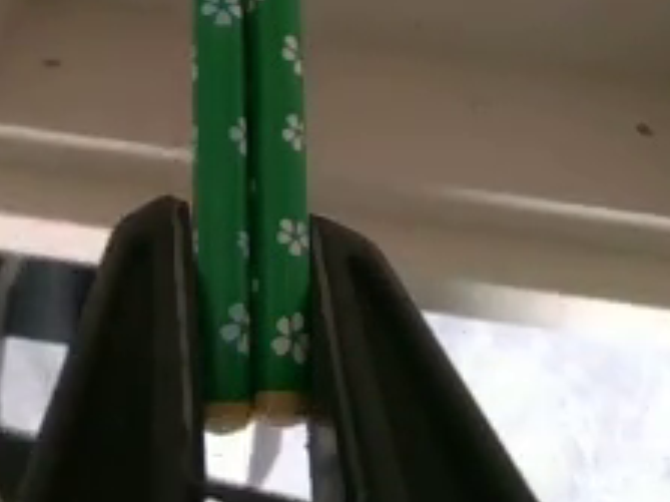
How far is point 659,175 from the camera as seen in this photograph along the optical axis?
16.52 inches

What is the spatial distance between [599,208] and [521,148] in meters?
0.046

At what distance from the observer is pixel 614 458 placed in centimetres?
124.5

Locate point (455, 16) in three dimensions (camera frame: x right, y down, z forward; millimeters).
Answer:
(54, -111, 481)

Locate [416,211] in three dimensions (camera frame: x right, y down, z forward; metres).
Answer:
(0.029, -0.015, 0.386)

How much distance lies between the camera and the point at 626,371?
115.9cm

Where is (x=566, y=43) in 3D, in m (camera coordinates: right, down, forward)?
(0.107, -0.099, 0.492)

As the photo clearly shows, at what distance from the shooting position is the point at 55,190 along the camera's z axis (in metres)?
0.353

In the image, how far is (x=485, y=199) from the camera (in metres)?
0.387

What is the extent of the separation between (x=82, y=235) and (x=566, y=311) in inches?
6.93

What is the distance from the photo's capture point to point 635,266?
0.389 meters

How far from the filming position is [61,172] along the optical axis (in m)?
0.361

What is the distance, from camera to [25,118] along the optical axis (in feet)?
1.203

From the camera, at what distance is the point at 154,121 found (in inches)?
14.96
